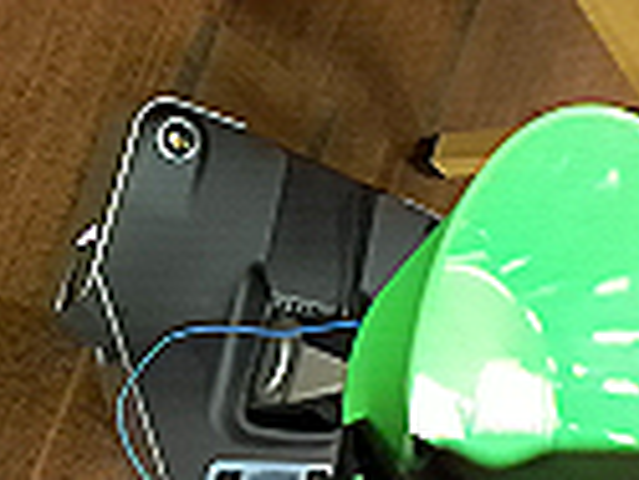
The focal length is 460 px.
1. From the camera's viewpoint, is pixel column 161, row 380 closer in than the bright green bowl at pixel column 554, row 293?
no
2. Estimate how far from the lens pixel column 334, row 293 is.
About 79.4 cm.
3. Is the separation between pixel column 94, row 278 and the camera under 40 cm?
no
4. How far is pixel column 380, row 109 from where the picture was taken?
Its depth is about 115.3 cm.
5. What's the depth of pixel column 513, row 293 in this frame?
About 19.5 cm from the camera.
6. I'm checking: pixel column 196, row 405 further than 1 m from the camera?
no
